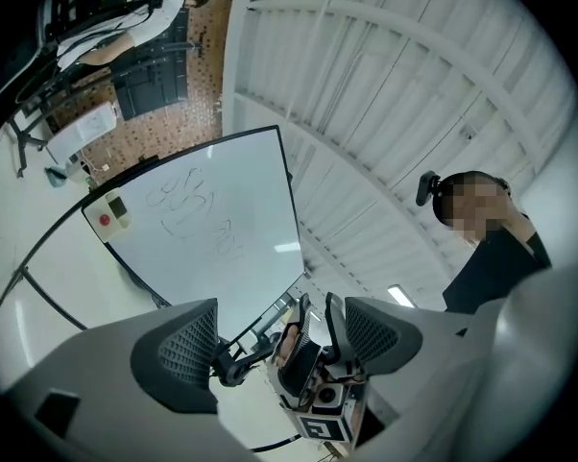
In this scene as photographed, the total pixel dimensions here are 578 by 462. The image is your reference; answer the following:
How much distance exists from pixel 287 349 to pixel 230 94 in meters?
3.13

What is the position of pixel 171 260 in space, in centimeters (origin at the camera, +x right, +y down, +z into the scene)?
(-47.8, 12.6, 48.7)

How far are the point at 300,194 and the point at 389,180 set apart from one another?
5.044 feet

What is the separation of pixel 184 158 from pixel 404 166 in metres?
1.85

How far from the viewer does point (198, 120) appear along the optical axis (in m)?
1.80

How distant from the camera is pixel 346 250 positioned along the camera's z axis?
8.528 feet

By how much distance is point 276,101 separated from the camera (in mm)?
1710

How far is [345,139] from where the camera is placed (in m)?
1.51

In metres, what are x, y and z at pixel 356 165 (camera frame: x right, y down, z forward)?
(0.793, -0.756, 1.512)

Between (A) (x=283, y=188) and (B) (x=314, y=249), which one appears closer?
(A) (x=283, y=188)

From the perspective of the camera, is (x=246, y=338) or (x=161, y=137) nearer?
(x=161, y=137)

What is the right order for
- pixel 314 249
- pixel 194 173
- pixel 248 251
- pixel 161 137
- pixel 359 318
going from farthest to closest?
pixel 314 249 > pixel 161 137 > pixel 248 251 > pixel 194 173 > pixel 359 318

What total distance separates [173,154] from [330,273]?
3.37 metres

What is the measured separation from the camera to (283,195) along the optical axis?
2.757ft

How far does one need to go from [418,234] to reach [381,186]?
690mm

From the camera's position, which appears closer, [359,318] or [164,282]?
[359,318]

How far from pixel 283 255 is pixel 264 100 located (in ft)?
7.99

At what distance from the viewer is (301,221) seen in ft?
10.11

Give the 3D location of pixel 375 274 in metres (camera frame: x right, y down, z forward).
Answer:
(1.580, 0.795, 2.374)

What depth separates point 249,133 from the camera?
55.9 centimetres

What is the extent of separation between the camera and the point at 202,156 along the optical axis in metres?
0.46

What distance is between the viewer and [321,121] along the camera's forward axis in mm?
1541

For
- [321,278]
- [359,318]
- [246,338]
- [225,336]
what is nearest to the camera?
[359,318]
